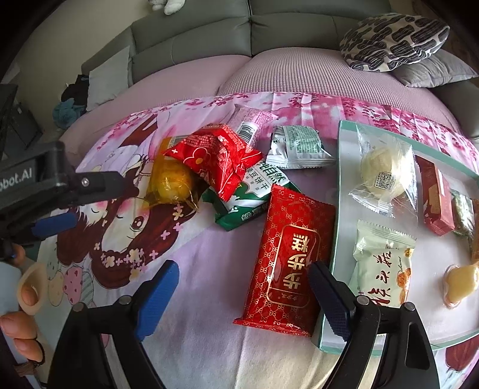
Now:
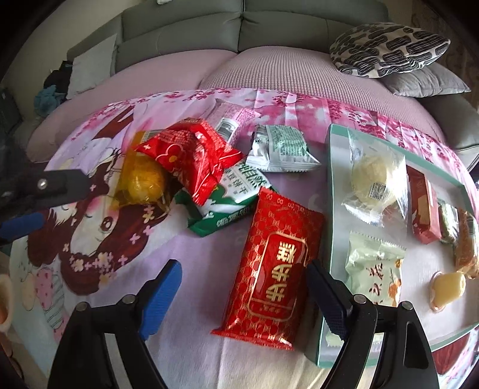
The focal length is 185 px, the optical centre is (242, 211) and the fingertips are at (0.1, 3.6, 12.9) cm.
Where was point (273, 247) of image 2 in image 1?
[287, 238]
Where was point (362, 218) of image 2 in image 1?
[370, 207]
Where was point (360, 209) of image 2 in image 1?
[368, 198]
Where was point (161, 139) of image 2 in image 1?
[187, 144]
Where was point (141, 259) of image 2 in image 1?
[171, 253]
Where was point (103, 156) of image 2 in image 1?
[131, 162]
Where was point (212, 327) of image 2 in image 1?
[235, 315]
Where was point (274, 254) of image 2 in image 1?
[288, 244]
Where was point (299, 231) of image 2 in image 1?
[311, 222]
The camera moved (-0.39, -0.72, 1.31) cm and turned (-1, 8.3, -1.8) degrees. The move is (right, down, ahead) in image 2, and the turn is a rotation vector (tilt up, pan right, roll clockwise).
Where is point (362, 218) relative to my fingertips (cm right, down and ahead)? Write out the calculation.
Same point in image 1: (370, 207)
Lens distortion: too large to triangulate
Depth ~ 13.1 cm
Right of the camera ~ 10.0 cm
Down from the camera ~ 0.6 cm
From the fingertips = (right, down, depth) - fingertips = (10.0, 0.6, 13.1) - (0.1, 3.6, 12.9) = (9.9, -3.0, 0.2) cm
If I closed now, would that point be between the fingertips? no
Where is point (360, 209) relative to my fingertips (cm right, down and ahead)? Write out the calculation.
Same point in image 1: (368, 198)
Lens distortion: too large to triangulate
Depth ~ 13.1 cm
Right of the camera ~ 9.8 cm
Down from the camera ~ -0.2 cm
From the fingertips = (right, down, depth) - fingertips = (9.8, -0.2, 13.1) - (0.1, 3.6, 12.9) = (9.7, -3.8, 0.2) cm
If I closed now, would that point be between the fingertips? no
